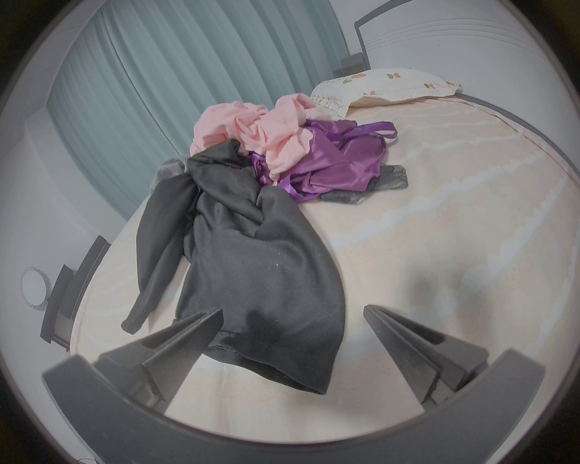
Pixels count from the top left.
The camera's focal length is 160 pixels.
Between point column 303, row 371 and point column 291, row 146, the one that comes first in depth is point column 303, row 371.
Between point column 354, row 337 and point column 409, row 190, the one that comes first in depth is point column 354, row 337.
Between point column 373, row 249 and point column 156, row 235, the one that comes first in depth is point column 373, row 249.
Along the camera's viewing axis, point column 412, row 175 is 13.6 cm out.
